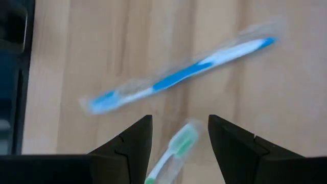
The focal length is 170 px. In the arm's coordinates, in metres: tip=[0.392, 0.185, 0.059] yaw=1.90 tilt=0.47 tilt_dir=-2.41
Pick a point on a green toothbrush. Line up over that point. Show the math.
Green toothbrush: at (174, 152)
Spot straight below the gripper: (185, 115)
Offset right in the picture ≈ -0.011 m
Offset up in the picture ≈ -0.035 m
Picture right, in the arm's axes = (cos(yaw), sin(yaw)) = (cos(1.90), sin(1.90)) = (-0.323, 0.946)
Picture up, in the arm's axes = (-sin(yaw), cos(yaw)) = (-0.946, -0.323)
Move = offset right * picture right + offset up * picture up = -0.011 * (-0.323, 0.946) + (-0.035) * (-0.946, -0.323) = (0.037, 0.001) m
New position = tip + move = (0.392, 0.185) + (0.037, 0.001) = (0.429, 0.186) m
Length of the move = sqrt(0.037^2 + 0.001^2) = 0.037 m
Lined up before moving (within 0.02 m)? 0.037 >= 0.02, so no
